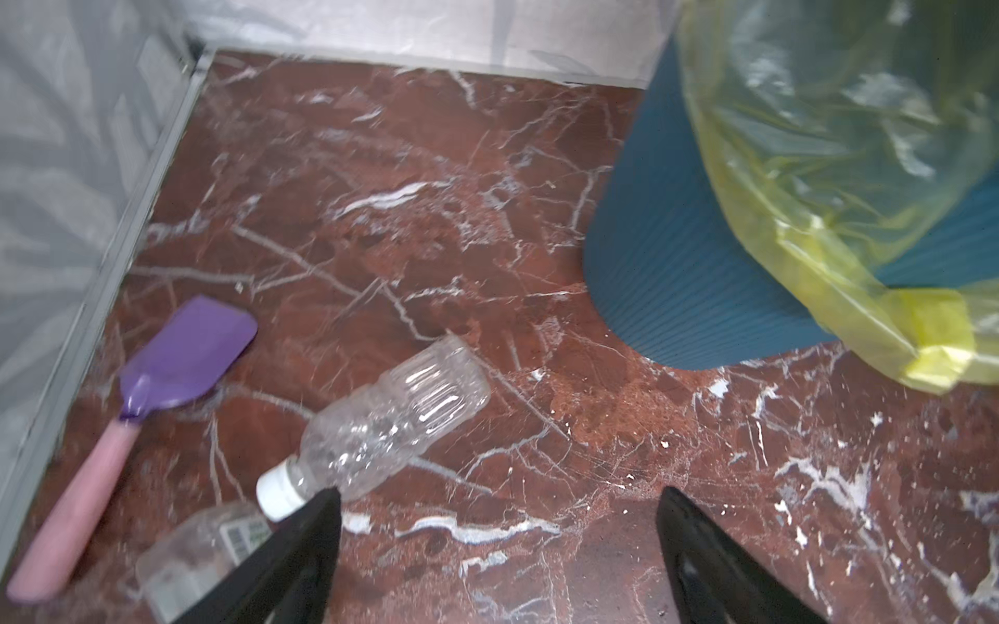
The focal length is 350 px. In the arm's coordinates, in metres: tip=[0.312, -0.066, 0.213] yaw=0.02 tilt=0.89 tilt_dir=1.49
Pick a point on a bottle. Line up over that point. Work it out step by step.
Bottle: at (380, 427)
Going straight down, the gripper lands at: (468, 487)
Gap right in the image: about -0.061 m
Gap up in the image: about 0.035 m
Image right, in the arm's axes = (cos(yaw), sin(yaw)) = (cos(0.02), sin(0.02)) = (1.000, 0.020)
Image up, in the arm's axes = (-sin(yaw), cos(yaw)) = (-0.020, 1.000)
Move = gap right * image right + gap up * image up = -0.061 * (1.000, 0.020) + 0.035 * (-0.020, 1.000) = (-0.062, 0.034) m
New position = tip + move = (0.312, -0.066) + (-0.062, 0.034) = (0.250, -0.032) m
Distance to move = sqrt((-0.062)^2 + 0.034^2) = 0.071 m
Lined up to begin with (within 0.02 m)? 0.071 >= 0.02, so no
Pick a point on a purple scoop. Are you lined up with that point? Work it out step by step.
Purple scoop: at (175, 369)
Going straight down, the gripper lands at: (468, 487)
Gap right in the image: about -0.224 m
Gap up in the image: about 0.079 m
Image right, in the arm's axes = (cos(yaw), sin(yaw)) = (cos(0.02), sin(0.02)) = (1.000, 0.020)
Image up, in the arm's axes = (-sin(yaw), cos(yaw)) = (-0.020, 1.000)
Move = gap right * image right + gap up * image up = -0.224 * (1.000, 0.020) + 0.079 * (-0.020, 1.000) = (-0.226, 0.075) m
New position = tip + move = (0.312, -0.066) + (-0.226, 0.075) = (0.086, 0.009) m
Distance to move = sqrt((-0.226)^2 + 0.075^2) = 0.238 m
Lined up (within 0.02 m)? 0.238 >= 0.02, so no
